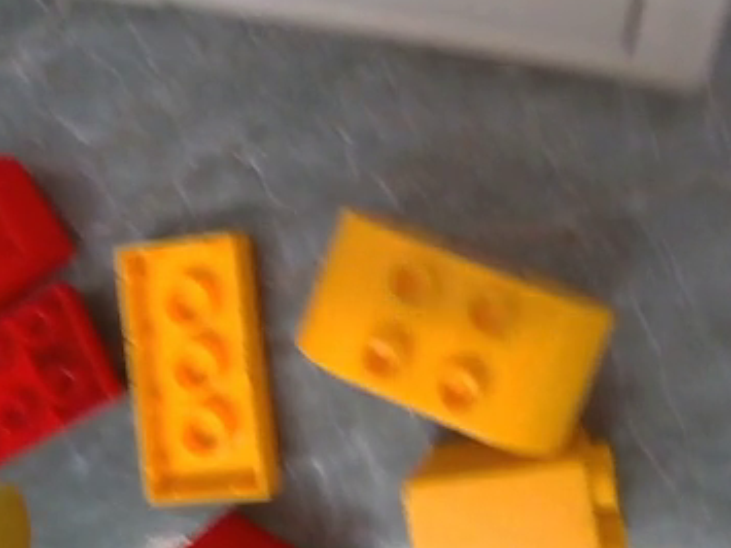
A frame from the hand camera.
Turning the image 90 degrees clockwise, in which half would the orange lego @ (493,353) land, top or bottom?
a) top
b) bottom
b
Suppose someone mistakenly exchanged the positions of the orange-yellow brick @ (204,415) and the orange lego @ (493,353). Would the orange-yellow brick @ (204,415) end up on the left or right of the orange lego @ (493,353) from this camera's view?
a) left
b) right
b
